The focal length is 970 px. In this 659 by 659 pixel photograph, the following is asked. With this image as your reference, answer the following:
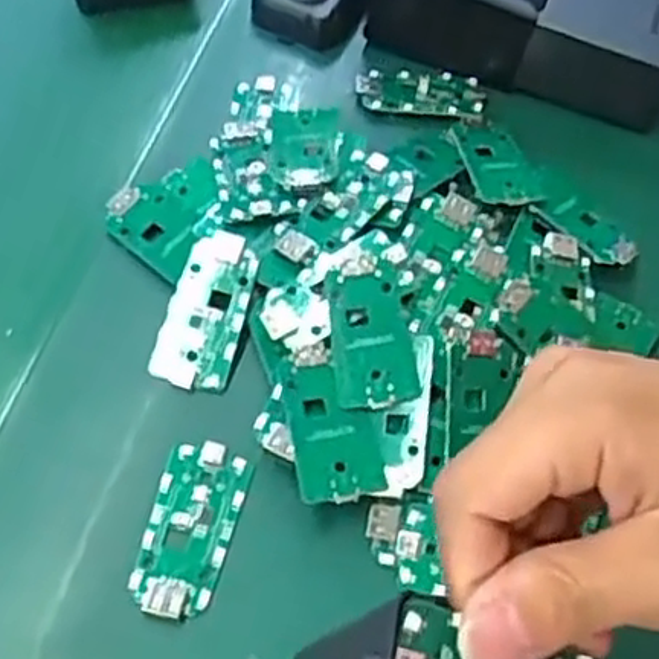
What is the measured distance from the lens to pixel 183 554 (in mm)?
367

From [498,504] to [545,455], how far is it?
16 millimetres

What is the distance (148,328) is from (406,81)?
0.187 metres

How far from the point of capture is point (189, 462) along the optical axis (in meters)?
0.383

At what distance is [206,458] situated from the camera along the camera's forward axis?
383 mm

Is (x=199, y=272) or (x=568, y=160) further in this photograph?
(x=568, y=160)

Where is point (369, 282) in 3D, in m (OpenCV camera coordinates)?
(0.017, -0.019, 0.395)

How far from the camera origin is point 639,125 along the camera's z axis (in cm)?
47.9

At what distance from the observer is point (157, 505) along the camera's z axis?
37.4cm

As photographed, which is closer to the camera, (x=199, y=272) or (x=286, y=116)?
(x=199, y=272)

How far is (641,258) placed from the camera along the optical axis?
433mm

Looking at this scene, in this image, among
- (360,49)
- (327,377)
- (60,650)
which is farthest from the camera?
(360,49)

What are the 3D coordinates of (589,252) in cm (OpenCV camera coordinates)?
(11.7, -3.5, 42.7)

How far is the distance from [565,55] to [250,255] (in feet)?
0.613

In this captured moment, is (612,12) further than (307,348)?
Yes

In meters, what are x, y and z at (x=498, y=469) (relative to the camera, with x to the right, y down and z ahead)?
(0.041, 0.033, 0.235)

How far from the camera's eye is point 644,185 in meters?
0.465

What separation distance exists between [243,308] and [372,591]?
0.405 feet

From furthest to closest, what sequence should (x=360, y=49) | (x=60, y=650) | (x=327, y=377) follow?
(x=360, y=49)
(x=327, y=377)
(x=60, y=650)

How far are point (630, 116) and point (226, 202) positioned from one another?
8.33 inches

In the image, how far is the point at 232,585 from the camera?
36.3 centimetres

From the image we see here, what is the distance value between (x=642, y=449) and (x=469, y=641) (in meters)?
0.060

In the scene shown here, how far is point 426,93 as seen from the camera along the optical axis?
47.8 centimetres
